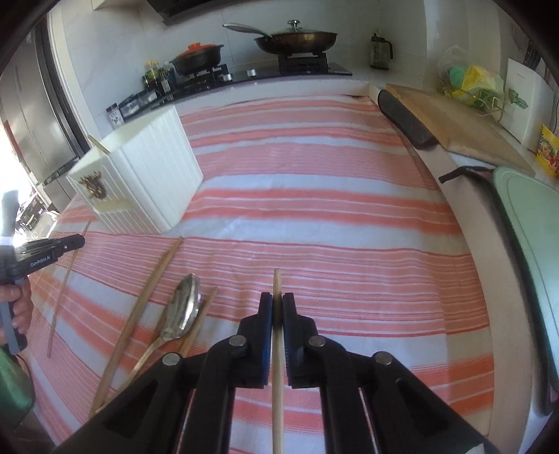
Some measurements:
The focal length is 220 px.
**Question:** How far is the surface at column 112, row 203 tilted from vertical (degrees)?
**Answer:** 1

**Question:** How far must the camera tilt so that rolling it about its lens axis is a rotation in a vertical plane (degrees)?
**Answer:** 49

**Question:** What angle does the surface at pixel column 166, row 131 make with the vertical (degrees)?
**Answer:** 0

